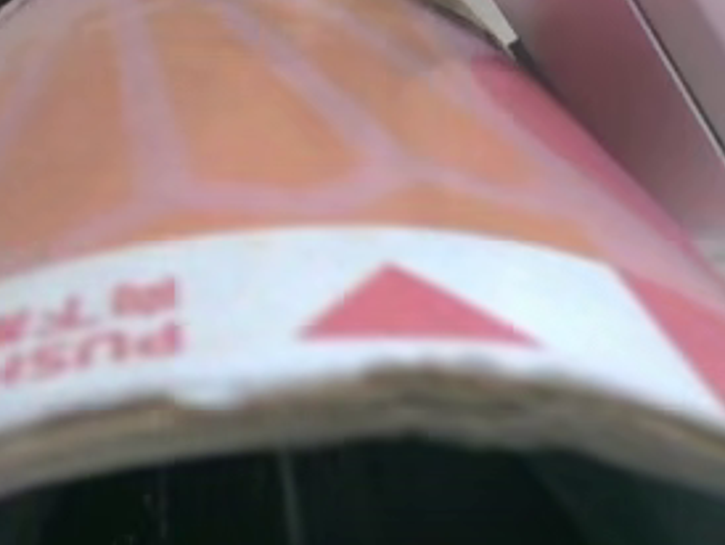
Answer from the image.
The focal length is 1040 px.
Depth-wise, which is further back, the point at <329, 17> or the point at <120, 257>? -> the point at <329, 17>
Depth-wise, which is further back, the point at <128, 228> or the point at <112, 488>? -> the point at <112, 488>
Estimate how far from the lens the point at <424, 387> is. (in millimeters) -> ~43 millimetres
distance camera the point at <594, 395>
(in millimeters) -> ~45 millimetres
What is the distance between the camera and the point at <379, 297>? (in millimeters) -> ~46 millimetres
